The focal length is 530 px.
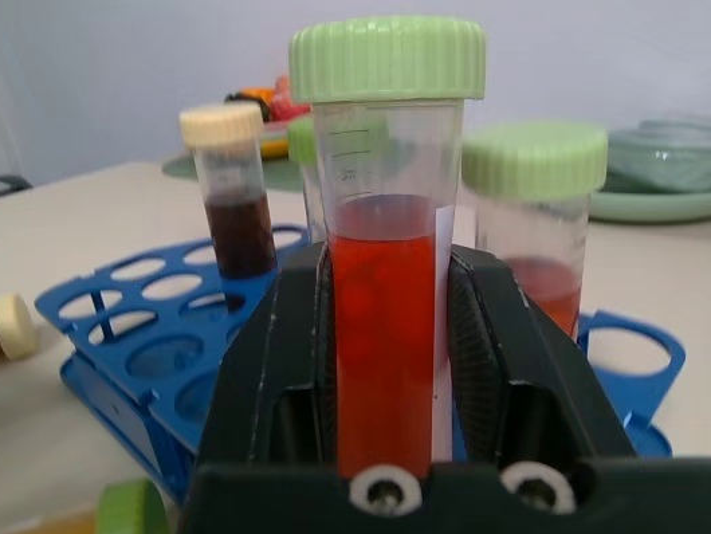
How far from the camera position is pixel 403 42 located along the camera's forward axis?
7.8 cm

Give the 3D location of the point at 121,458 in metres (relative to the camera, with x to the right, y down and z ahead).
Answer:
(-0.090, 0.074, 0.202)

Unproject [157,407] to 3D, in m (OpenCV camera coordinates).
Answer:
(-0.059, 0.042, 0.156)

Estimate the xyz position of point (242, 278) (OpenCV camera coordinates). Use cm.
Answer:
(-5.1, 0.5, 23.6)

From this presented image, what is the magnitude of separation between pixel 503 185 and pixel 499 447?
60 mm

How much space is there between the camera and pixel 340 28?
0.078 meters

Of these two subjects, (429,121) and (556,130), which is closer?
(429,121)

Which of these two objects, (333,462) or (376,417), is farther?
(376,417)

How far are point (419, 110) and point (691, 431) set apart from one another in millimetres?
164

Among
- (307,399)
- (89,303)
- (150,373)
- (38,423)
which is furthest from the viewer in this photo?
(89,303)

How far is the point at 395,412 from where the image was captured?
0.102m

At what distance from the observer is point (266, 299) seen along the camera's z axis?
0.278ft

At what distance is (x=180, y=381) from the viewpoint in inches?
6.47

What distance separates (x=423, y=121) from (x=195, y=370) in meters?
0.117

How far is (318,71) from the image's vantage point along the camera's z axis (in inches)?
3.24

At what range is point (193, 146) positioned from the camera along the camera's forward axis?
0.212 metres

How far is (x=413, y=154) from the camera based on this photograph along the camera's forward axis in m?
0.089

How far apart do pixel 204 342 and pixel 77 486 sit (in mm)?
72

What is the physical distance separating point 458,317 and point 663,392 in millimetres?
79

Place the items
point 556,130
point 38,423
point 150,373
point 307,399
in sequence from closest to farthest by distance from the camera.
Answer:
point 307,399 < point 556,130 < point 150,373 < point 38,423

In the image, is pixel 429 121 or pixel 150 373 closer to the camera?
pixel 429 121

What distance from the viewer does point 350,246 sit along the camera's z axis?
0.096m

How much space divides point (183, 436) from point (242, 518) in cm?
9.9
